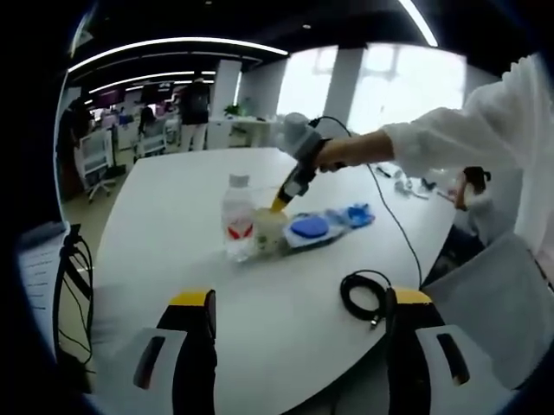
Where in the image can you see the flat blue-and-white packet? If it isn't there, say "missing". (325, 225)
